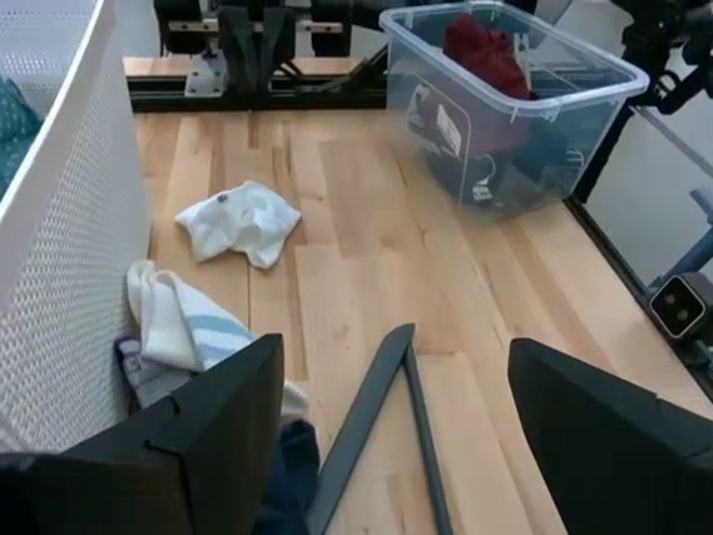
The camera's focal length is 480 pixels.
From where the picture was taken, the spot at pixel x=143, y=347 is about 34.2 cm away.
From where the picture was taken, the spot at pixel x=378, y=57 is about 67.1 cm away.
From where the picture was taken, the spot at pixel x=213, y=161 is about 60.9 cm away.
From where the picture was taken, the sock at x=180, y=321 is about 36.2 cm away.
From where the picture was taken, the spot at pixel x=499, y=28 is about 61.0 cm away.
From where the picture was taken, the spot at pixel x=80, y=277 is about 25.5 cm away.
